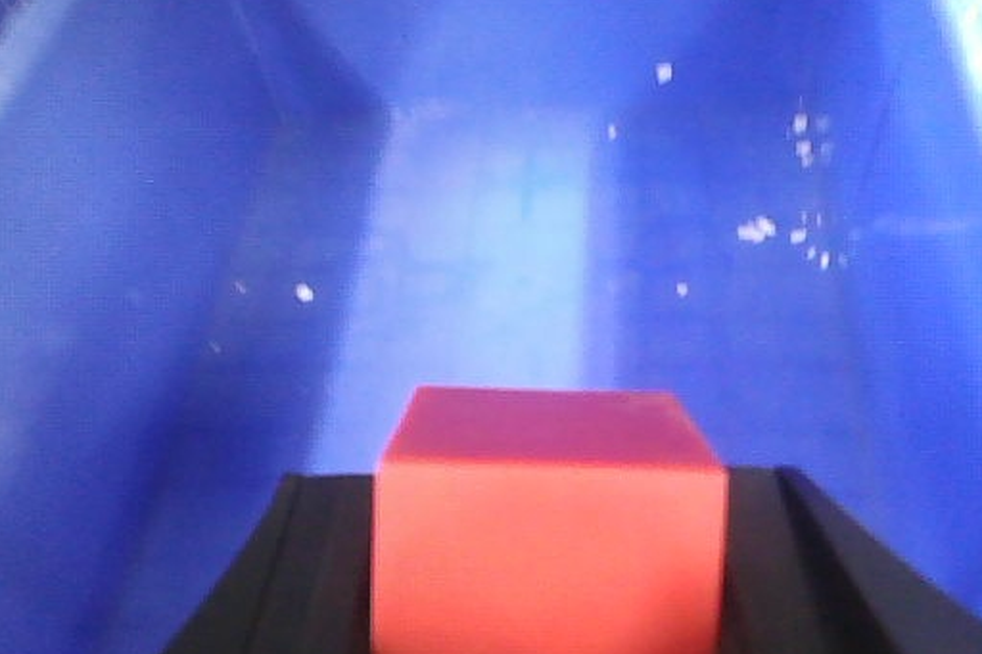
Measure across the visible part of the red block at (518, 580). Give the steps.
True size ≈ 3.3 cm
Opposite edges: (372, 578), (719, 585)
Apparent size = √((719 − 372)² + (585 − 578)²) = 347 px
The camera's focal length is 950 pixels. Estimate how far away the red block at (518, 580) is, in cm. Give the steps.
Depth = focal length × true size / apparent size = 950 × 3.3 / 347 = 9.0 cm
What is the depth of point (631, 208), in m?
0.509
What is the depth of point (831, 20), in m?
0.466
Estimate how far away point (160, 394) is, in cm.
42.9
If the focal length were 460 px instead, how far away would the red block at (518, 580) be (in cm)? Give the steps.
Depth = focal length × true size / apparent size = 460 × 3.3 / 347 = 4.4 cm
